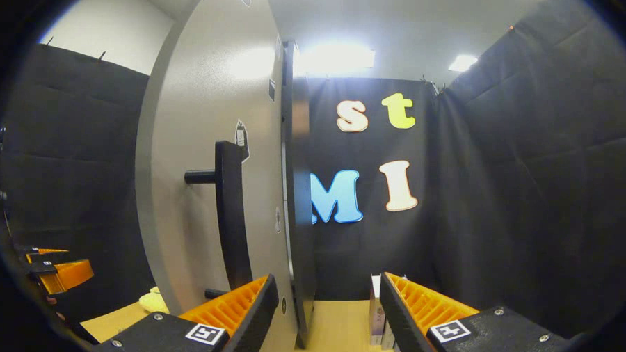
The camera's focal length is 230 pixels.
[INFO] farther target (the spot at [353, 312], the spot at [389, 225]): The spot at [389, 225]
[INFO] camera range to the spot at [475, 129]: 86.1 cm
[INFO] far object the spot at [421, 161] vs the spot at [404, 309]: The spot at [421, 161]
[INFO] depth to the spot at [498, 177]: 70.5 cm
